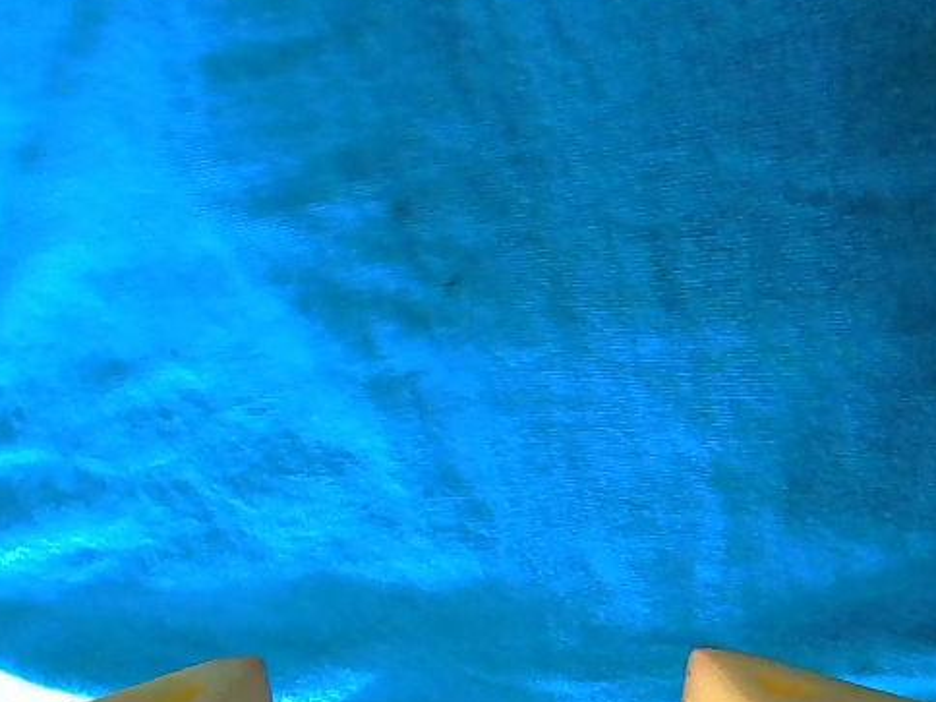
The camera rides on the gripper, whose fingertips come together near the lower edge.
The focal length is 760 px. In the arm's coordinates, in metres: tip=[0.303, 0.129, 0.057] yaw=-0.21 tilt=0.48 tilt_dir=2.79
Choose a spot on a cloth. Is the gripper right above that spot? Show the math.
Cloth: pixel (465, 327)
Going straight down, the gripper lands at: (593, 527)
Gap right in the image ≈ -0.024 m
Gap up in the image ≈ 0.033 m
Image right, in the arm's axes = (cos(yaw), sin(yaw)) = (cos(-0.21), sin(-0.21)) = (0.978, -0.208)
Image up, in the arm's axes = (-sin(yaw), cos(yaw)) = (0.208, 0.978)
Move = gap right × image right + gap up × image up = -0.024 × (0.978, -0.208) + 0.033 × (0.208, 0.978) = (-0.017, 0.037) m
New position = tip + move = (0.303, 0.129) + (-0.017, 0.037) = (0.286, 0.166) m
Length of the move = √((-0.017)² + 0.037²) = 0.041 m
Lined up (within 0.02 m)? 0.041 ≥ 0.02, so no
